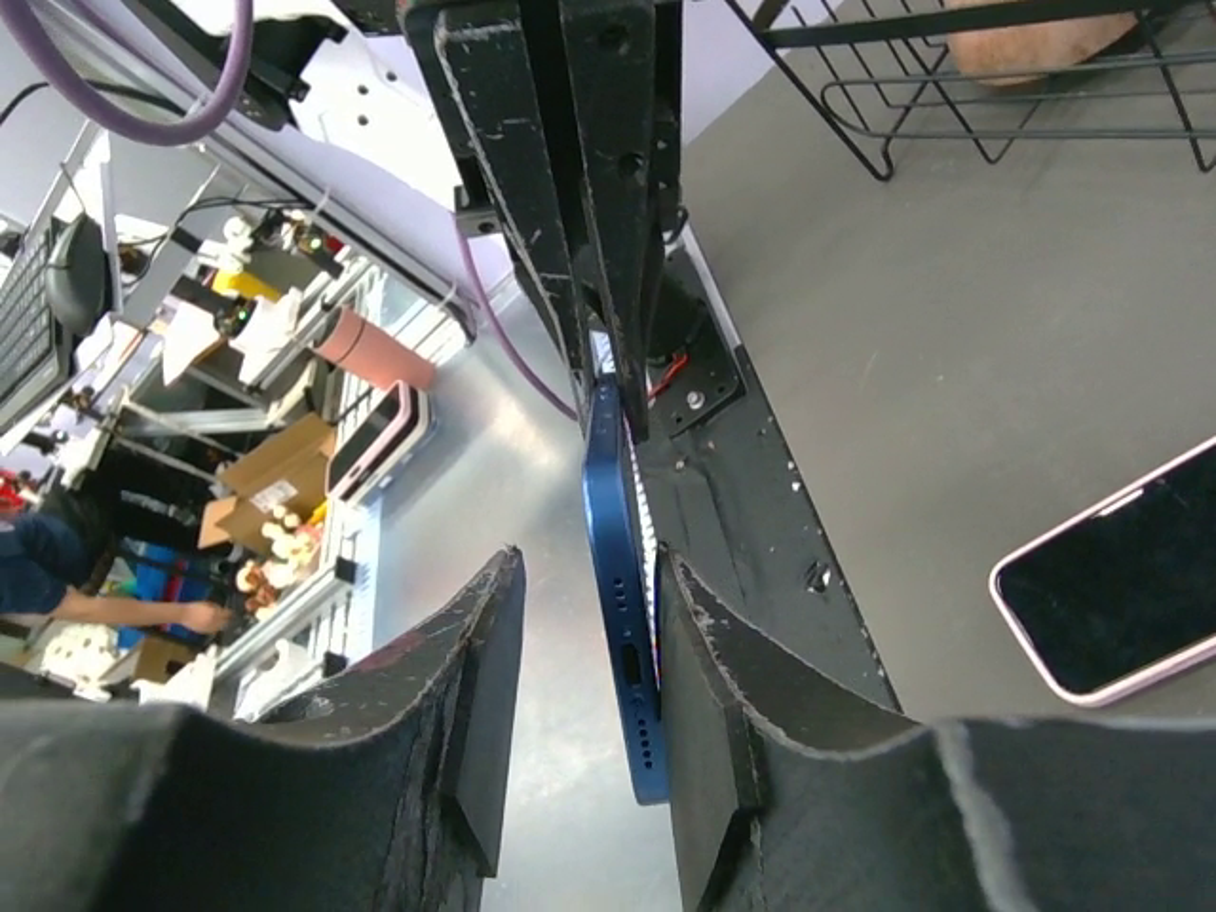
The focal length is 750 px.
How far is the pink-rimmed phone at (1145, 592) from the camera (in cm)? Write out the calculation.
Physical size ≈ 7.6 cm
Edge pixels: (1096, 505), (1187, 665)
Size in the image = √((1187 − 1096)² + (665 − 505)²) = 184 px
Distance = focal length × physical size ÷ size in the image = 750 × 7.6 ÷ 184 = 31.0 cm
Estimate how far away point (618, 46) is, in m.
0.178
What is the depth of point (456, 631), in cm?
9.9
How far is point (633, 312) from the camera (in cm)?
21.7
